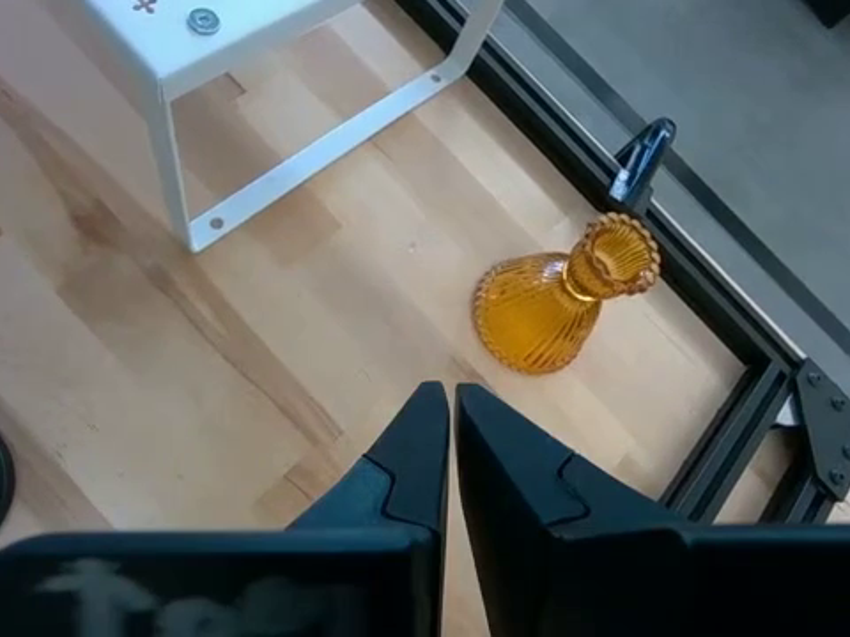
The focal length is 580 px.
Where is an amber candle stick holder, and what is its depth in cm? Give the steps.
Location: (542, 292)
Opposite edges: (480, 339), (660, 255)
Size in the image = √((660 - 480)² + (339 - 255)²) = 199 px
Actual size ≈ 10.3 cm
Distance = focal length · actual size / size in the image = 580 · 10.3 / 199 = 30.0 cm
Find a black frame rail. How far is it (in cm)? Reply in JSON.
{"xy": [783, 381], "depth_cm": 34.2}
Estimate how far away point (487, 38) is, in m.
0.372
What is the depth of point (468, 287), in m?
0.330
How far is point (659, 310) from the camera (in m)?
0.359
